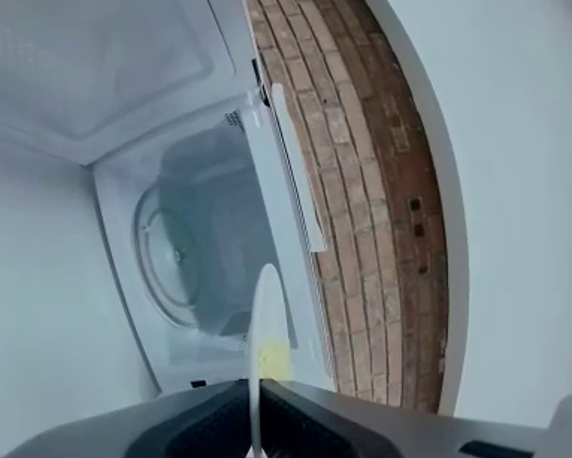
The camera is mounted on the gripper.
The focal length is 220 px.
- camera to the round turntable @ (172, 242) distance pls
Use centimeters. A rough figure will do. Tell me briefly.
- 35 cm or so.
- What's the z-distance of the spot at (335, 334) from the camera in centimeters? A rough figure will do. Tell me briefly.
- 64 cm from the camera.
- Can you tell how far the spot at (457, 188) is from the camera in centimeters? A rough figure will do. Tell me briefly.
- Roughly 52 cm.
- Estimate how far from the lens the spot at (202, 121) is. Use centimeters. A rough figure will do. Tell me briefly.
- The depth is 25 cm.
